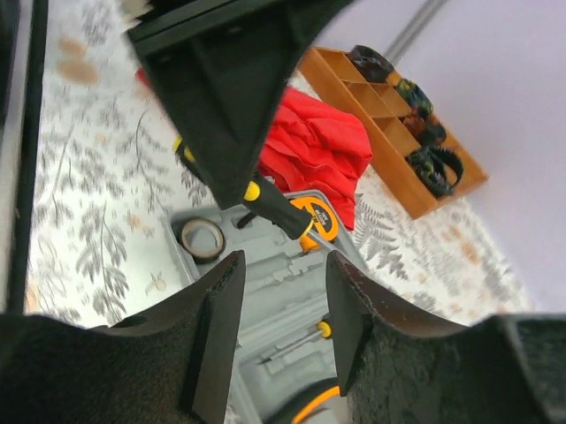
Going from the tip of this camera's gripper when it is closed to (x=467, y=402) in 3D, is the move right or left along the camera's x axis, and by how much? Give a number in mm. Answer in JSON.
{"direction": "right", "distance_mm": 21}

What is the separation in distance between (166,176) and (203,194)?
41 millimetres

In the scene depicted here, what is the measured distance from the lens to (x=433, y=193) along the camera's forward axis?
1.689 ft

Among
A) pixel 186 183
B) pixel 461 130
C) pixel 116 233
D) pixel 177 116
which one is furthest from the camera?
pixel 461 130

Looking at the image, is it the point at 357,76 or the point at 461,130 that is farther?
the point at 461,130

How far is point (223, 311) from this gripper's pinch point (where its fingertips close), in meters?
0.056

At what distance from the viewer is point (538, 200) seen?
0.604 m

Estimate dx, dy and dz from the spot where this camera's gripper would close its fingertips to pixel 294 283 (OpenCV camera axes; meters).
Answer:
(0.008, 0.047, 0.192)

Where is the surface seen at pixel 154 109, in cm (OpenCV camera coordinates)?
(-15.1, -12.3, 39.5)

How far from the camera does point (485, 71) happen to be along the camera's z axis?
67.4cm

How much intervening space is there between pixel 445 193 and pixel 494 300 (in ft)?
0.614

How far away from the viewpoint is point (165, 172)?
0.353 metres

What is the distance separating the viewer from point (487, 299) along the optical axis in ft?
1.706

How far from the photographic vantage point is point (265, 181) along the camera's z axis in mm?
183

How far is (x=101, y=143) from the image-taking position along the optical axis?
33.3cm

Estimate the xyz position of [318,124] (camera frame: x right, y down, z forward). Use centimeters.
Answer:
(4.5, -12.7, 47.8)

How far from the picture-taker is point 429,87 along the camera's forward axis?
0.775m

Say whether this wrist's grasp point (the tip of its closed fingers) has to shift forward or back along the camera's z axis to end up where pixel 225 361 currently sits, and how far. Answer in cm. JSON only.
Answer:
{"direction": "back", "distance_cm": 5.1}

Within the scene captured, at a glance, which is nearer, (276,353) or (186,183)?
(276,353)

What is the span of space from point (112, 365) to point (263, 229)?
0.317m

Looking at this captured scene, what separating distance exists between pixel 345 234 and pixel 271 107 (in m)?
0.274

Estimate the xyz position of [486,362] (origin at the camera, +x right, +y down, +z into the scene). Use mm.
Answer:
(20, 15, 34)

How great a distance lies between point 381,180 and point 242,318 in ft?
1.167

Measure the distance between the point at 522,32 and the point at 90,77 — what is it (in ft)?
2.333

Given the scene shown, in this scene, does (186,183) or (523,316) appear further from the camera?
(186,183)

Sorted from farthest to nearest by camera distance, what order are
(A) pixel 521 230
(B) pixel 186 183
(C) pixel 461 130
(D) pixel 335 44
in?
(D) pixel 335 44, (C) pixel 461 130, (A) pixel 521 230, (B) pixel 186 183

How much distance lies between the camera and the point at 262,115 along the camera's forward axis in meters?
0.154
